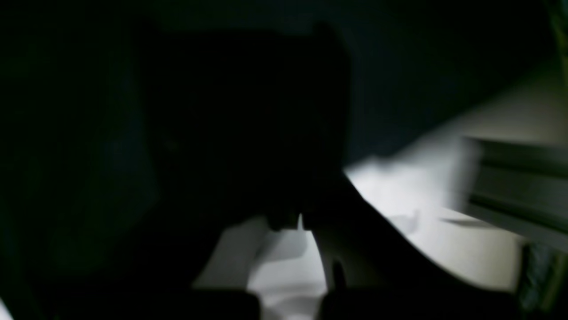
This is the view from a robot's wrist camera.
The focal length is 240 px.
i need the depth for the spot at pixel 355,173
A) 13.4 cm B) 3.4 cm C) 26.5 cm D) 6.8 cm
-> A
